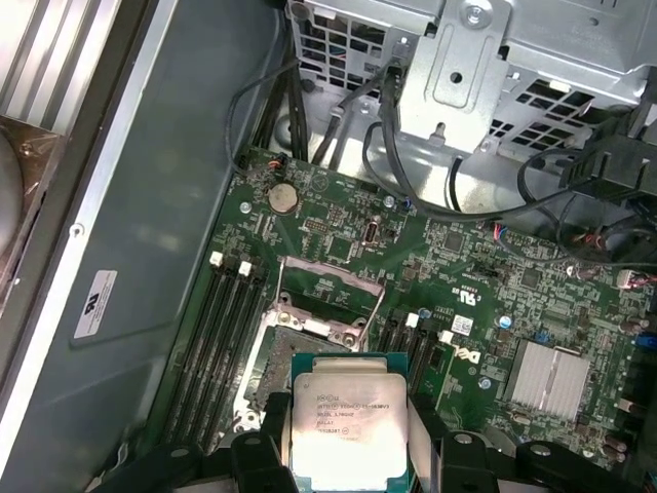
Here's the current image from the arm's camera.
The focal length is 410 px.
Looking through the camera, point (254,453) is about 10.2 cm away.
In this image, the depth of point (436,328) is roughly 27.8 cm.
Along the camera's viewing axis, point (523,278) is 28.1 cm out.
